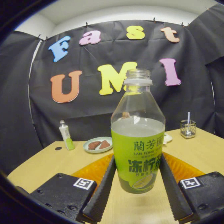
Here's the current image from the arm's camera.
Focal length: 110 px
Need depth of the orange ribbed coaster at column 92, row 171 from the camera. 96 mm.
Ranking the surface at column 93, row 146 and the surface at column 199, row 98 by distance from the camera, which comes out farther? The surface at column 199, row 98.
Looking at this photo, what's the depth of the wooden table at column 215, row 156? 219 mm.
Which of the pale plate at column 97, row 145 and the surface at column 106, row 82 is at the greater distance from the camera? The surface at column 106, row 82.
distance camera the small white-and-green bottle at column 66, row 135 580 mm.
